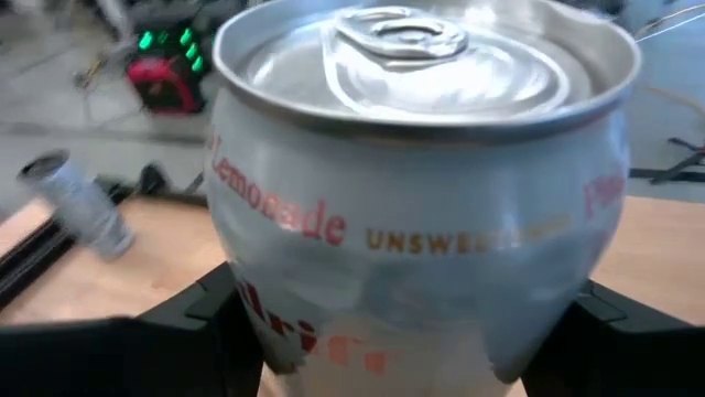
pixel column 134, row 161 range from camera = 2.275 meters
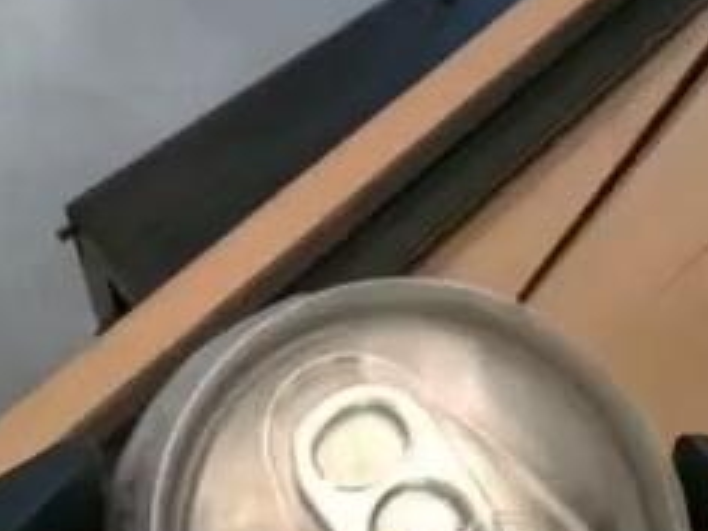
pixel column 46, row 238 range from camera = 1.133 meters
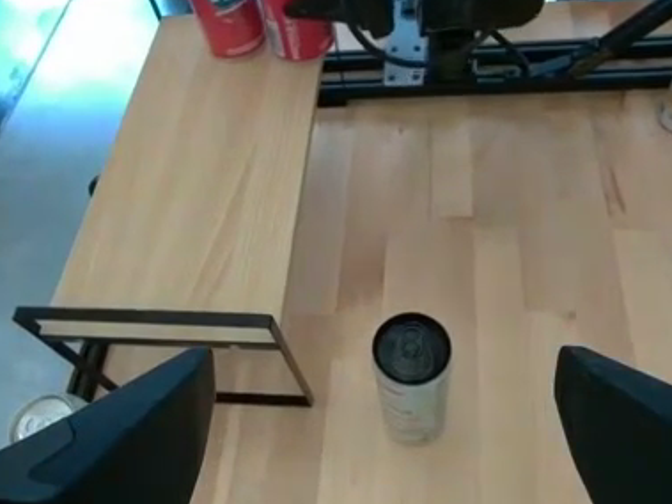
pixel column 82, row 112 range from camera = 2.122 meters
